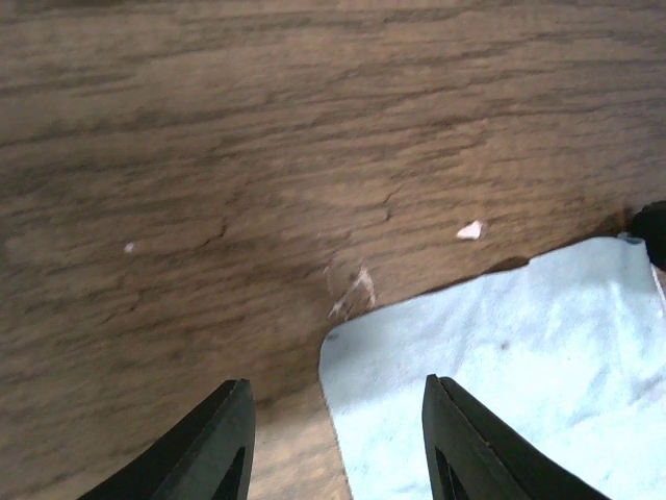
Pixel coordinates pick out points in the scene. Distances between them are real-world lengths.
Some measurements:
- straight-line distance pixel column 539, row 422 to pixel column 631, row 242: 0.071 m.
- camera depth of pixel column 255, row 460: 0.109 m.
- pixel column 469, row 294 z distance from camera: 0.125 m.
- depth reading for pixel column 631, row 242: 0.142 m.
